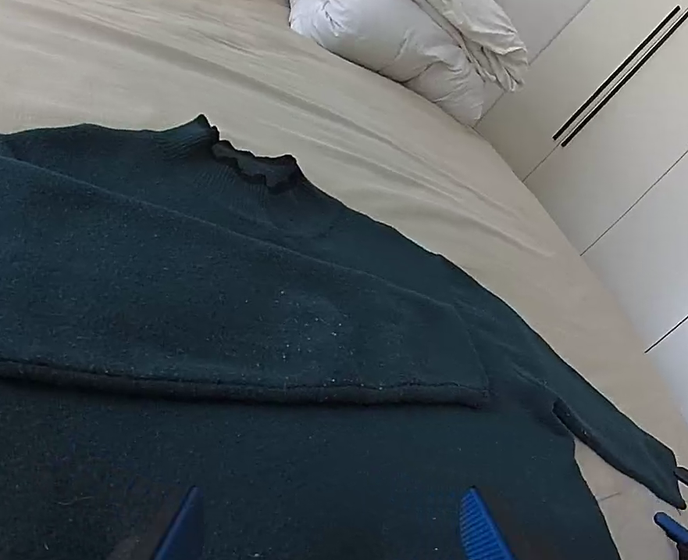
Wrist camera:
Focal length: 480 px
(1) Does this frame include the puffy white rolled duvet? Reply YES or NO.
Solution: YES
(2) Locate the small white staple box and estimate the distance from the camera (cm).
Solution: not in the image
